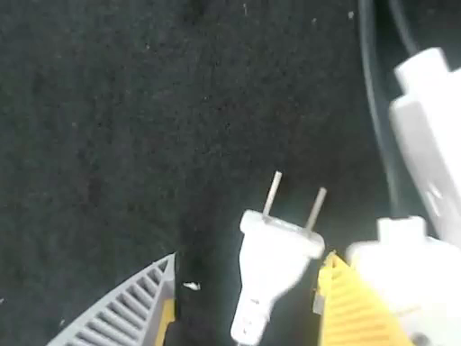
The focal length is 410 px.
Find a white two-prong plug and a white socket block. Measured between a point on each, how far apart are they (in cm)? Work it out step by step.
White two-prong plug: at (270, 257), depth ~ 11.7 cm
White socket block: at (414, 298), depth ~ 10.2 cm
Offset across the image ~ 3.5 cm
Depth offset = 11.7 - 10.2 = 1.5 cm
Total distance = sqrt(offset across the image**2 + depth offset**2) = sqrt(3.5**2 + 1.5**2) = 3.8 cm
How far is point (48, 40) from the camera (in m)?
0.125
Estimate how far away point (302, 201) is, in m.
0.125
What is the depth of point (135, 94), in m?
0.125
